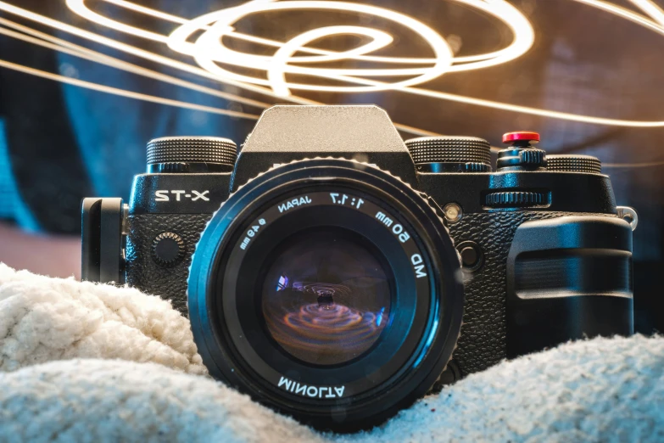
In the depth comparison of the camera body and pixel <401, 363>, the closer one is pixel <401, 363>.
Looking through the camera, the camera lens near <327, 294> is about 22cm away.
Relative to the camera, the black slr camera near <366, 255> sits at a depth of 22cm.
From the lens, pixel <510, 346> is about 24cm away.
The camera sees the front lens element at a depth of 22cm.
